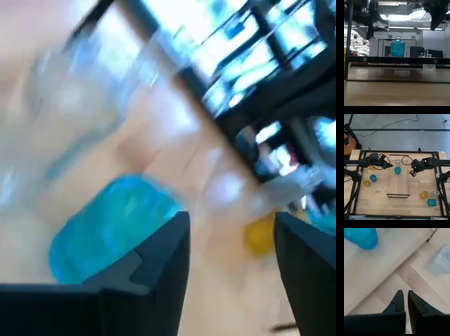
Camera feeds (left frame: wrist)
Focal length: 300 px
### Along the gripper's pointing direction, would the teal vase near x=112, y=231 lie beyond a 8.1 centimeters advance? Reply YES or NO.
NO

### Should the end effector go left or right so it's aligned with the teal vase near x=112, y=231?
left

